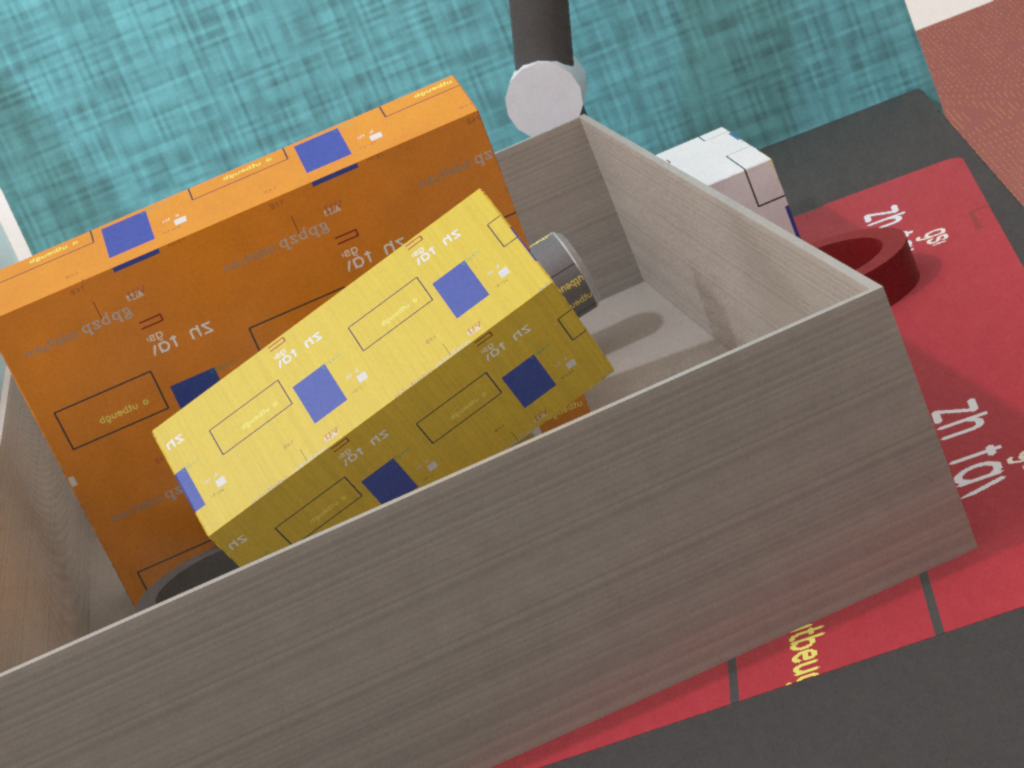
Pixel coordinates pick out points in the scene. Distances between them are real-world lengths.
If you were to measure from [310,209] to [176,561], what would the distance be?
21.9cm

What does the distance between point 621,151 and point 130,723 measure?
59.1 cm

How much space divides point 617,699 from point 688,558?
0.214 feet

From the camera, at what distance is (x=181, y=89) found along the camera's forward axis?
1776 millimetres

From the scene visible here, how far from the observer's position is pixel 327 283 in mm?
1258

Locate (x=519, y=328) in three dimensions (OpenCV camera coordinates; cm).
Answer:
(0.3, -2.4, 103.0)

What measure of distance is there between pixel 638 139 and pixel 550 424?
1.638 feet

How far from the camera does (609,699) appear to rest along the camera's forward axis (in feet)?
3.18

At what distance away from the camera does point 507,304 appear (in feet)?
3.36

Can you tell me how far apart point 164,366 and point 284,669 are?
34.9cm

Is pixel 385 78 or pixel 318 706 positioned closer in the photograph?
pixel 318 706

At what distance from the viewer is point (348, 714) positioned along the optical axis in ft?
3.12

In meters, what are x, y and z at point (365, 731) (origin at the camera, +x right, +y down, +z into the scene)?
(-0.059, 0.140, 0.954)

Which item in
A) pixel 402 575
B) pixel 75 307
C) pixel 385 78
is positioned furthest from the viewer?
pixel 385 78

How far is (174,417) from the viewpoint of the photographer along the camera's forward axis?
107.1cm

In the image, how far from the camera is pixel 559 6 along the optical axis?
5.411ft

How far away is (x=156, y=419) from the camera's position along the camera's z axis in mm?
1268

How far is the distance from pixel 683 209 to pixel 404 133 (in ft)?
0.53

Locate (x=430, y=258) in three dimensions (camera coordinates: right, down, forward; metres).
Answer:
(-0.036, -0.056, 1.058)

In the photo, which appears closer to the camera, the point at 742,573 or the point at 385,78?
the point at 742,573

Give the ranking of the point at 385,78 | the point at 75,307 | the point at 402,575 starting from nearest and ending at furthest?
the point at 402,575 < the point at 75,307 < the point at 385,78

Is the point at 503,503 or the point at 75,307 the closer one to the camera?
the point at 503,503

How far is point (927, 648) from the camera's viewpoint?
0.92 meters
